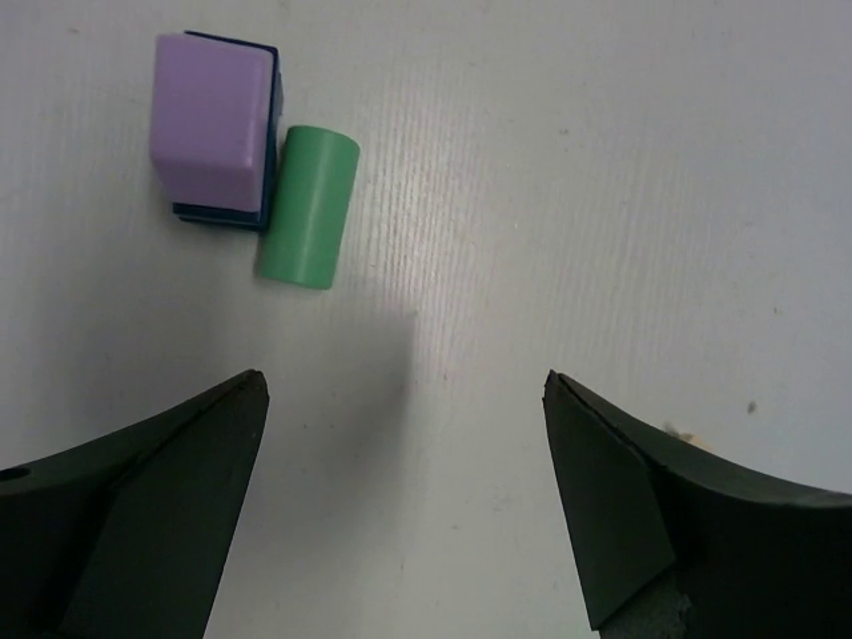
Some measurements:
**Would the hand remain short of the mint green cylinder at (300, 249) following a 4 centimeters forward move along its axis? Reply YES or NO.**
YES

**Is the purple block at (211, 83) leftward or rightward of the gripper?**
Left, that's it.

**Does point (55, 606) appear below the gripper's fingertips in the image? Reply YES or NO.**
YES.

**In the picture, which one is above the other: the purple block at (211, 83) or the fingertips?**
In the picture, the purple block at (211, 83) is above the fingertips.

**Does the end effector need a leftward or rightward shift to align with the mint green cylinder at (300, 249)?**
The answer is left.

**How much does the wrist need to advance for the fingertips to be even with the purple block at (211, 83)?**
That'd be 6.5 centimeters.

